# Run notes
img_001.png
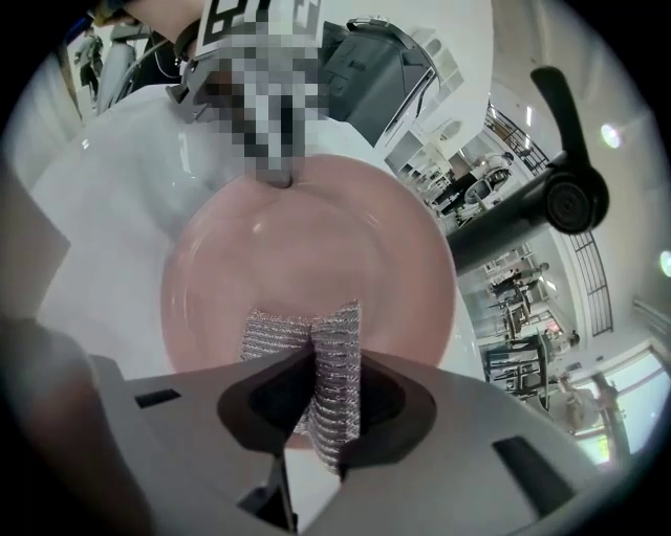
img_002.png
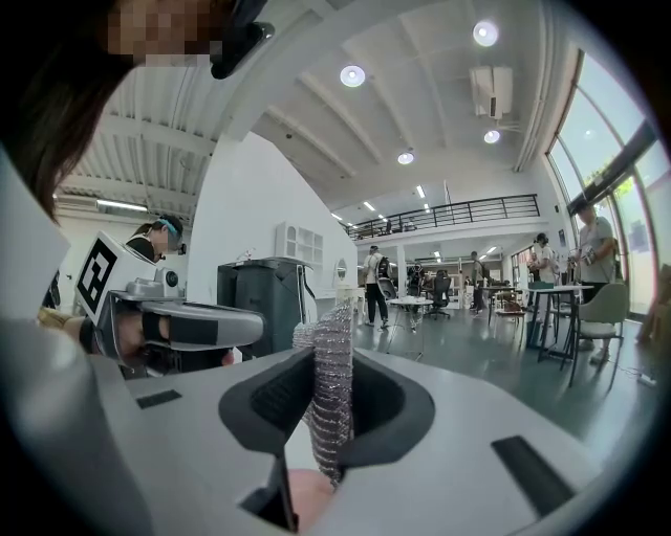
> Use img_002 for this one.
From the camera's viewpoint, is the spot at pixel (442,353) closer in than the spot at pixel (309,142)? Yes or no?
Yes.
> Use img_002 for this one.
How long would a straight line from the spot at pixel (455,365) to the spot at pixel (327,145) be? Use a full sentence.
The Euclidean distance from the spot at pixel (455,365) to the spot at pixel (327,145) measures 660.8 cm.
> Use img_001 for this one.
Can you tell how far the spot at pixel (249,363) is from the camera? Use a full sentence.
Along the camera's viewing axis, the spot at pixel (249,363) is 7.2 cm out.
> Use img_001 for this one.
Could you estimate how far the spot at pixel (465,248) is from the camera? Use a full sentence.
The spot at pixel (465,248) is at a depth of 10.5 cm.
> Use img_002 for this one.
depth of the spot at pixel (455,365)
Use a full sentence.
Seen from the camera, the spot at pixel (455,365) lies at a depth of 121.9 cm.
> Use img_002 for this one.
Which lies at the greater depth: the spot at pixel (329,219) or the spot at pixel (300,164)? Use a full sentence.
Checking the spot at pixel (329,219) against the spot at pixel (300,164), the farther from the camera turns out to be the spot at pixel (300,164).
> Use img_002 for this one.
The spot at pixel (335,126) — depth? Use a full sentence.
The scene depth at the spot at pixel (335,126) is 397.7 cm.
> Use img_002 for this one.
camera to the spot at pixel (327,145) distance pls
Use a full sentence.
In camera coordinates, the spot at pixel (327,145) has a depth of 474.9 cm.
